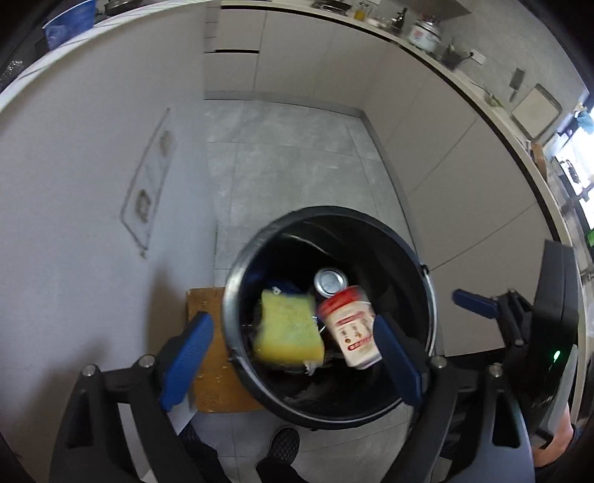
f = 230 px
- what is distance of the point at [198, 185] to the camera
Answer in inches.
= 19.7
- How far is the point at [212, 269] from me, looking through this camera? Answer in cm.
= 82.4
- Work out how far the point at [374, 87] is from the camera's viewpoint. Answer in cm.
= 127.8
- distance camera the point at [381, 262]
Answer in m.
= 0.298
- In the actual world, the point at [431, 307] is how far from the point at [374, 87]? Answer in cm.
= 172.8
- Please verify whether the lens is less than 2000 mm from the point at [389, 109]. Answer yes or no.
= yes
